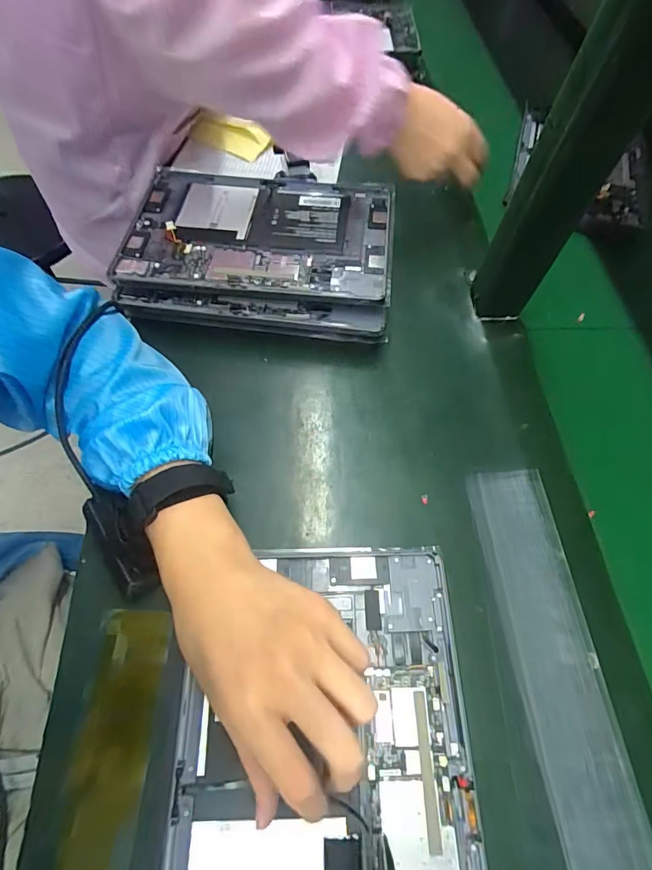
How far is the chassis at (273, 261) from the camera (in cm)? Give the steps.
Edge pixels: (117, 255), (391, 275)
Actual size ≈ 27.9 cm
Size in the image = √((391 − 117)² + (275 − 255)²) = 275 px
Focal length ≈ 440 px
Depth = focal length × actual size / size in the image = 440 × 27.9 / 275 = 44.6 cm
